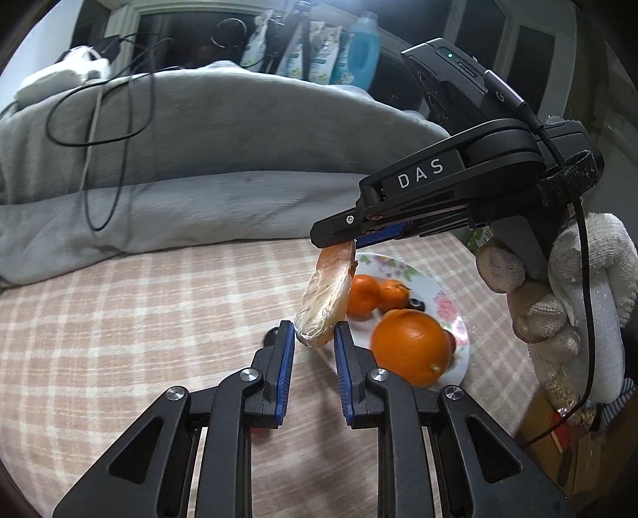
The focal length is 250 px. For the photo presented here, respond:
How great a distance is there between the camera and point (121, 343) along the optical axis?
0.512ft

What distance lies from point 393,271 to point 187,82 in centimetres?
32.1

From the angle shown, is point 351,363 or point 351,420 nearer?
point 351,420

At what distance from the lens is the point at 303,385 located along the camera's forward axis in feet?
0.594

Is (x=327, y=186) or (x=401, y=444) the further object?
(x=327, y=186)

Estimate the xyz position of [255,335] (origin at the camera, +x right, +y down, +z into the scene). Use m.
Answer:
(-0.052, 0.062, 0.206)

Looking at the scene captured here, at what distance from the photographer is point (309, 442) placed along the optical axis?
144 millimetres

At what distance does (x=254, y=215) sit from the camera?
0.913ft

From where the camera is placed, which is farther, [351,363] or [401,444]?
[351,363]

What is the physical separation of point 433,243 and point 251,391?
17.08 inches

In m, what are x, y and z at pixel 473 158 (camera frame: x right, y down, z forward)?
(0.056, -0.038, 0.068)

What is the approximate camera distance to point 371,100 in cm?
29.6

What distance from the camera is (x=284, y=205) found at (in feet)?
0.993

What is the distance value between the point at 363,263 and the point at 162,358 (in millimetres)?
225

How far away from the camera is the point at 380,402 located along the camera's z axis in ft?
0.227

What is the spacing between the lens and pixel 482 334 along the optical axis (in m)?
0.267

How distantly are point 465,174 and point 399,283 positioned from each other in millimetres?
191
